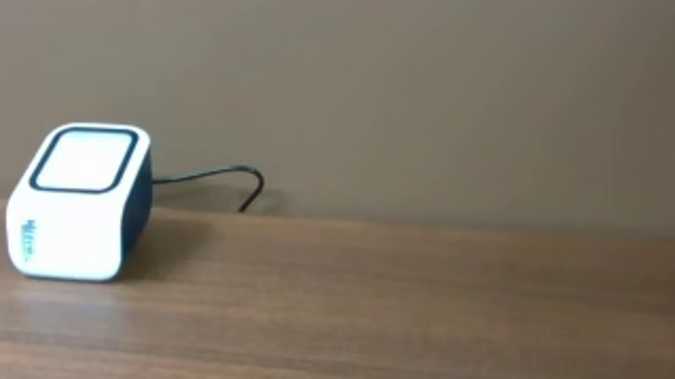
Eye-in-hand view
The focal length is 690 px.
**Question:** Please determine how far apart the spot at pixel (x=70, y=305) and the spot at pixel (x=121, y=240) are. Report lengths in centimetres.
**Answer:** 5.9

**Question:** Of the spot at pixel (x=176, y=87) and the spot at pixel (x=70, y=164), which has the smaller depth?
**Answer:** spot at pixel (x=70, y=164)

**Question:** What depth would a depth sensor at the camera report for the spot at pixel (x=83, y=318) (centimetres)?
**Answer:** 46.2

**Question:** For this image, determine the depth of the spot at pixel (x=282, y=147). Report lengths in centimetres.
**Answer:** 62.7

